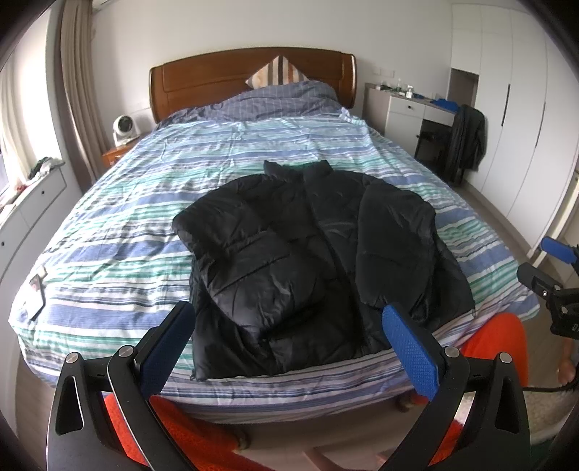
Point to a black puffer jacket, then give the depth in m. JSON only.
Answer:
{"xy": [300, 261], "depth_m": 0.332}

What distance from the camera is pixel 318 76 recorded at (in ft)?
5.121

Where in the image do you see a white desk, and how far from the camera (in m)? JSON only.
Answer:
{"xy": [413, 109], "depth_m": 1.535}

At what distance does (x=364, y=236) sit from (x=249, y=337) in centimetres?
24.6

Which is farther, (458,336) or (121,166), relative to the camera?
(121,166)

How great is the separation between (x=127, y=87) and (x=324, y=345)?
2498 millimetres

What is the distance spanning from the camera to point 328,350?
0.265 meters

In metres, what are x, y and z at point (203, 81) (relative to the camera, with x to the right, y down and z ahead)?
(-0.706, -1.321, 1.434)

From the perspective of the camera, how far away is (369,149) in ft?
3.000

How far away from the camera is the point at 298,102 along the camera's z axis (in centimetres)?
142.4

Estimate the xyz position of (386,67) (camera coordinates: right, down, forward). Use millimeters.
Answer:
(1000, -1751, 1614)

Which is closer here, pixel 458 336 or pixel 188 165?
pixel 458 336

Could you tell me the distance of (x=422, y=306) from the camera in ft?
0.884

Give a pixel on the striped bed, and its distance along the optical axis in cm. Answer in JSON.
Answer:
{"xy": [181, 170], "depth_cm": 75.5}

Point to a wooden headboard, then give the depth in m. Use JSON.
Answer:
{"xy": [217, 80], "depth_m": 1.452}

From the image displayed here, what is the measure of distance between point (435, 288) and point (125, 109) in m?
2.587

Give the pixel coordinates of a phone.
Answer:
(36, 290)

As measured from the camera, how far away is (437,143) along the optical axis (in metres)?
1.825

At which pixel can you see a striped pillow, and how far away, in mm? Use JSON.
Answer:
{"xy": [277, 73], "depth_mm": 1434}

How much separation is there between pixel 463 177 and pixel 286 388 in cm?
279.7

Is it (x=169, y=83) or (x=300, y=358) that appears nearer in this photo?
(x=300, y=358)

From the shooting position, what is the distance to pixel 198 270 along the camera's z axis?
370 millimetres

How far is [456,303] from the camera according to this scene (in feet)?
0.972
